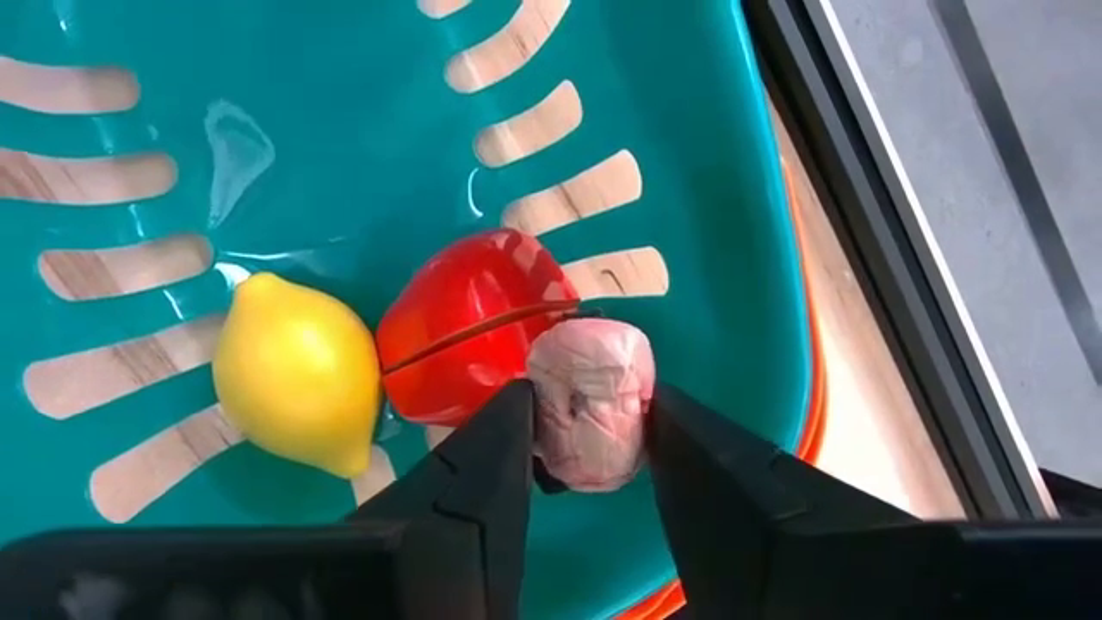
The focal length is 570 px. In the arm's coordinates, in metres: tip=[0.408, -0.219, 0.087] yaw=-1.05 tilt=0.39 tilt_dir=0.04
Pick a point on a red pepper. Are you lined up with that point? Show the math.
Red pepper: at (469, 324)
Spot straight below the gripper: (602, 403)
Gap right in the picture ~ -0.023 m
Gap up in the picture ~ 0.013 m
Picture right, in the arm's axes = (cos(yaw), sin(yaw)) = (cos(-1.05), sin(-1.05)) = (0.498, -0.867)
Picture up, in the arm's axes = (-sin(yaw), cos(yaw)) = (0.867, 0.498)
Move = gap right * picture right + gap up * picture up = -0.023 * (0.498, -0.867) + 0.013 * (0.867, 0.498) = (0.000, 0.026) m
New position = tip + move = (0.408, -0.219) + (0.000, 0.026) = (0.408, -0.193) m
Distance to move = sqrt(0.000**2 + 0.026**2) = 0.026 m
Lined up (within 0.02 m)? 0.026 >= 0.02, so no
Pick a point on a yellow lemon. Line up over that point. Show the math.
Yellow lemon: at (297, 372)
Spot straight below the gripper: (602, 403)
Gap right in the picture ~ -0.068 m
Gap up in the picture ~ 0.000 m
Picture right, in the arm's axes = (cos(yaw), sin(yaw)) = (cos(-1.05), sin(-1.05)) = (0.498, -0.867)
Picture up, in the arm's axes = (-sin(yaw), cos(yaw)) = (0.867, 0.498)
Move = gap right * picture right + gap up * picture up = -0.068 * (0.498, -0.867) + 0.000 * (0.867, 0.498) = (-0.034, 0.059) m
New position = tip + move = (0.408, -0.219) + (-0.034, 0.059) = (0.374, -0.160) m
Distance to move = sqrt((-0.034)**2 + 0.059**2) = 0.068 m
Lined up to begin with (within 0.02 m)? 0.068 >= 0.02, so no
